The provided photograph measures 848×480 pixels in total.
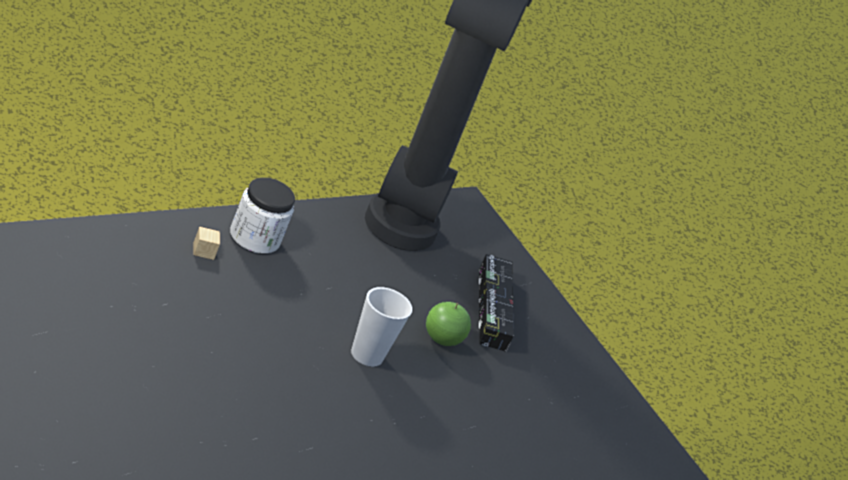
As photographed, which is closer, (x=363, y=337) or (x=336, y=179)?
(x=363, y=337)

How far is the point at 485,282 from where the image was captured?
502.4 cm

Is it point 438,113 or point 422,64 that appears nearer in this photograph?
point 438,113

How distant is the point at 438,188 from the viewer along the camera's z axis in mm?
5020

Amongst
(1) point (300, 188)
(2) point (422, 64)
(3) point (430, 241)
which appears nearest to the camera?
(3) point (430, 241)

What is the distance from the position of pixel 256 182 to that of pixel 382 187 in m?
0.236

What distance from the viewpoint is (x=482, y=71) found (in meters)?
4.829

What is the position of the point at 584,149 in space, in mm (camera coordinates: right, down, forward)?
(384, -216, 7366)

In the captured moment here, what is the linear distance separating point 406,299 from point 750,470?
197.1 centimetres

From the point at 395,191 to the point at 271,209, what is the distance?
25.1cm

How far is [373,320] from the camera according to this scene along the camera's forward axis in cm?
473.7

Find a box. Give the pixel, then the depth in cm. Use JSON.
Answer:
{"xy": [496, 303], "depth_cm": 498.1}

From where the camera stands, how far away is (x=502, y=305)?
16.346 ft

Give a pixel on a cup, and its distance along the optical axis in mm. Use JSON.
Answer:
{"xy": [379, 325], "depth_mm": 4737}

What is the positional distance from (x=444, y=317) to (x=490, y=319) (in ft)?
0.352

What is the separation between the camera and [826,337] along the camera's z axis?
278.60 inches

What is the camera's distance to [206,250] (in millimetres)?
4861

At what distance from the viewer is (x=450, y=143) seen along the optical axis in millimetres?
4947

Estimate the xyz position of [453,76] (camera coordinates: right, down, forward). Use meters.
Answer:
(0.046, -0.256, 4.835)
